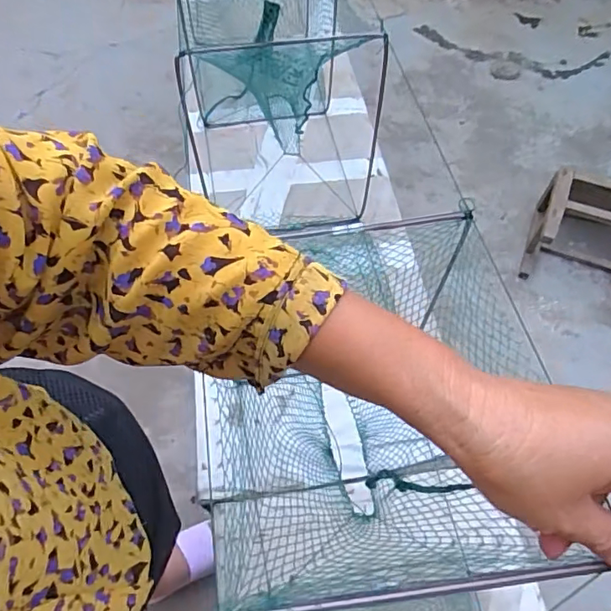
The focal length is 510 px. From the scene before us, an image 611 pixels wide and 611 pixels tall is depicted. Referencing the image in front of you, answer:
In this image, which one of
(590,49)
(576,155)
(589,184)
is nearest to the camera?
(589,184)

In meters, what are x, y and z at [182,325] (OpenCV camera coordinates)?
(-0.058, 0.009, 0.237)

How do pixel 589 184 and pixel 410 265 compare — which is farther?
pixel 589 184

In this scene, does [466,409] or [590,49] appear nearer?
[466,409]

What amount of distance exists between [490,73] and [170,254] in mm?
2183

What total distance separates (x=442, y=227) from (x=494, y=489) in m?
0.21

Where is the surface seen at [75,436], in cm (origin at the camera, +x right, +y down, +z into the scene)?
(-14.1, 7.9, 30.8)

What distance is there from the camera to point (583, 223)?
1.59 metres

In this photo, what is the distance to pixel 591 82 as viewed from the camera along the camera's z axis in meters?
2.03

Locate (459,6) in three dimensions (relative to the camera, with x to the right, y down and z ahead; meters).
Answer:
(0.707, -1.377, 2.325)

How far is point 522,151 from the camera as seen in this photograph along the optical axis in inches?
72.12

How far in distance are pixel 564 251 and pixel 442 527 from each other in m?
1.29

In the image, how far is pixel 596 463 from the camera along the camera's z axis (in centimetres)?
20.7

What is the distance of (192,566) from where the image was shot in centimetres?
107.6

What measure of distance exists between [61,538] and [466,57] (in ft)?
7.59

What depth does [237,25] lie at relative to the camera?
95.2 centimetres

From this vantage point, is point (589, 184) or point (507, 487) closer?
point (507, 487)

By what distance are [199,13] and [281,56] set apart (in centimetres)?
22.1

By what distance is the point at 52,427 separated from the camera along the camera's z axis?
0.29 m

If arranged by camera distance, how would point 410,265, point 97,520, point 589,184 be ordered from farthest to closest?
point 589,184 > point 410,265 > point 97,520

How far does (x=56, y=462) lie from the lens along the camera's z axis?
291 millimetres

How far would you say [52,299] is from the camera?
0.739ft

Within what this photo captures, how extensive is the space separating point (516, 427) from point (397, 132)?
179.8 centimetres
